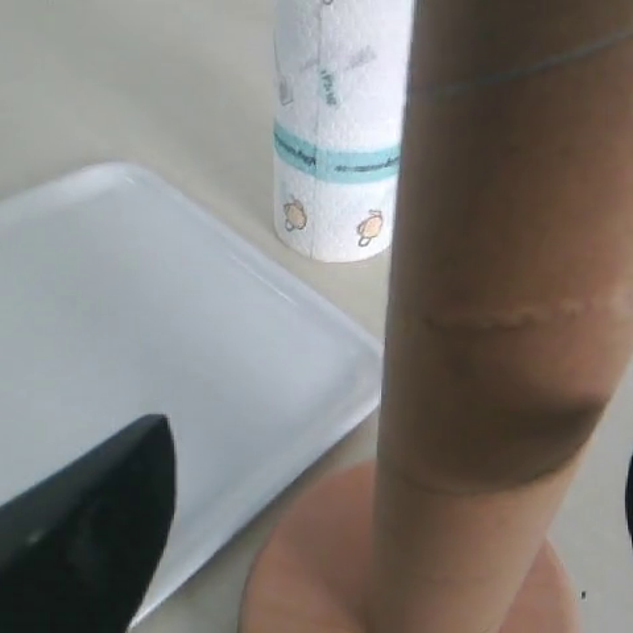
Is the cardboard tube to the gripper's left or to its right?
right
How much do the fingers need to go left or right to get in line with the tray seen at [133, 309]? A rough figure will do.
left by 148 mm
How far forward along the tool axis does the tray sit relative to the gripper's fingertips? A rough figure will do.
230 mm
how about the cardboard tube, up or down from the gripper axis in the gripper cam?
up
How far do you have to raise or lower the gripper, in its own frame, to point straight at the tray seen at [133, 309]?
down by 62 mm
